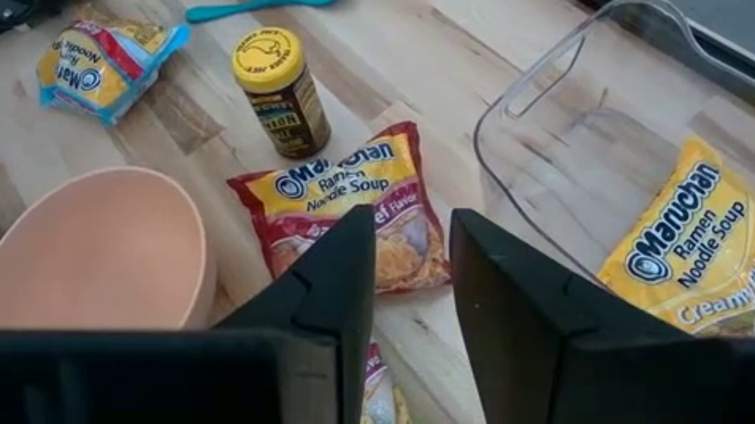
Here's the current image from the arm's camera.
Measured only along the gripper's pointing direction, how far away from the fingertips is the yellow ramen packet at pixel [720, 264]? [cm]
14.8 cm.
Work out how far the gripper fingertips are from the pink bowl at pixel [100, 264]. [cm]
34.3 cm.
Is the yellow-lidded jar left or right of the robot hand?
Left.
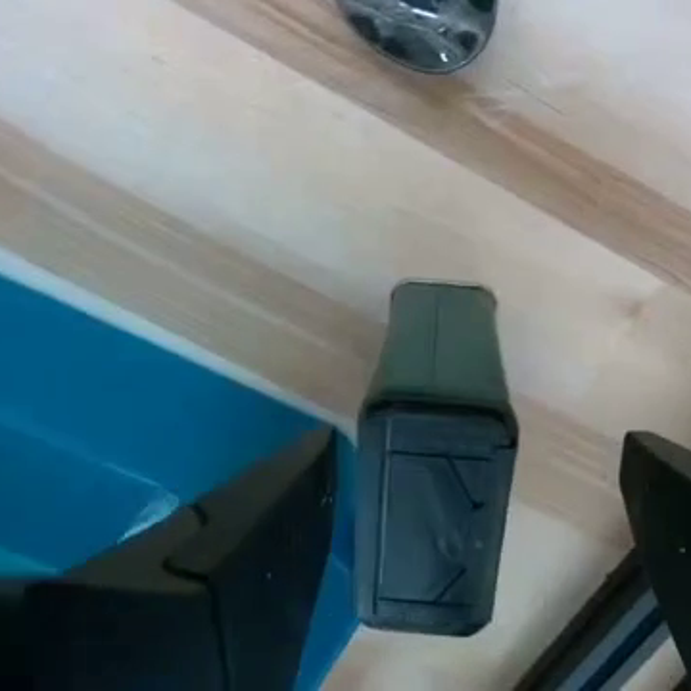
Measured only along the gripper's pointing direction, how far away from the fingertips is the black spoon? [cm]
6.9 cm.
